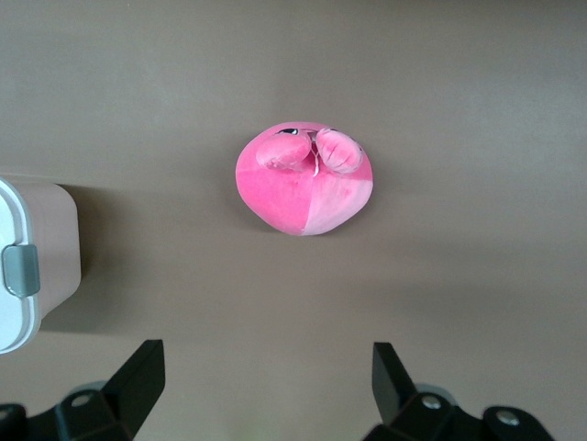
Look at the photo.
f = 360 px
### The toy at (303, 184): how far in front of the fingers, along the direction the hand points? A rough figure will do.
Close to 25 cm.

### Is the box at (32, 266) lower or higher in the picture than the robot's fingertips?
The box at (32, 266) is higher in the picture.

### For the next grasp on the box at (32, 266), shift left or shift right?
Easy: left.

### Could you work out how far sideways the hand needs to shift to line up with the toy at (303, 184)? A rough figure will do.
From here, 2 cm right.

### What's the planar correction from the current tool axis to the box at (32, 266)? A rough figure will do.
It's 32 cm left and 3 cm down in the gripper's frame.

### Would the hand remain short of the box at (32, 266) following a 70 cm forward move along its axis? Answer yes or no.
No

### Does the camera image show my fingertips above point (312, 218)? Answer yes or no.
No.

